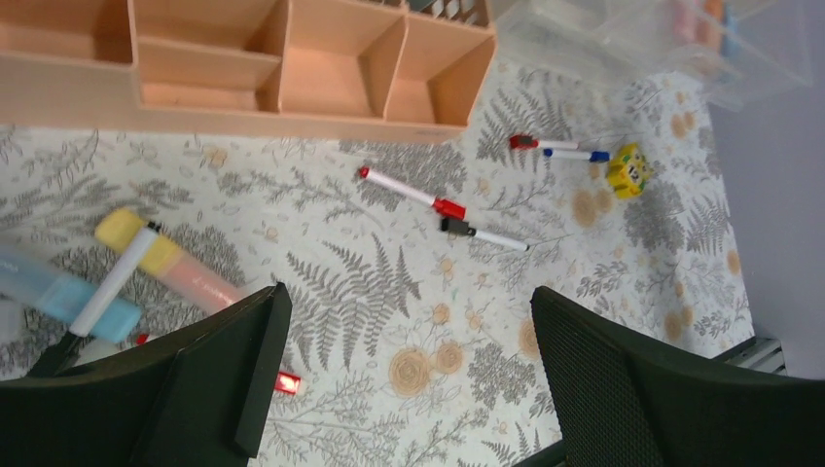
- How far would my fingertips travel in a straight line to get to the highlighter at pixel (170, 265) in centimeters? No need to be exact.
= 18
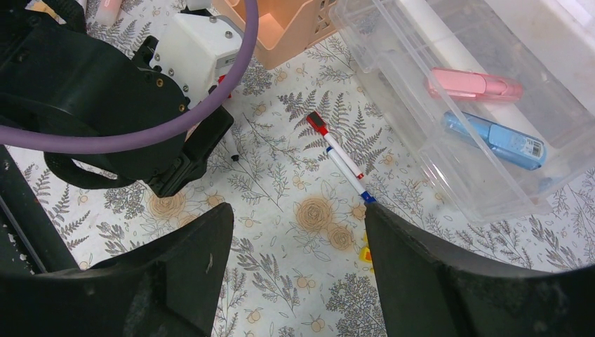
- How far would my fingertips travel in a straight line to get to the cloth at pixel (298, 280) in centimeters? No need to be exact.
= 21
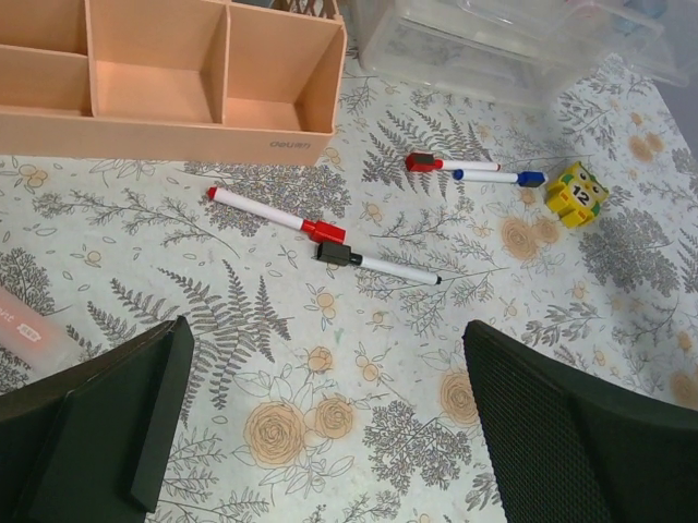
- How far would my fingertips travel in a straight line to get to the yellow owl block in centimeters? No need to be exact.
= 42
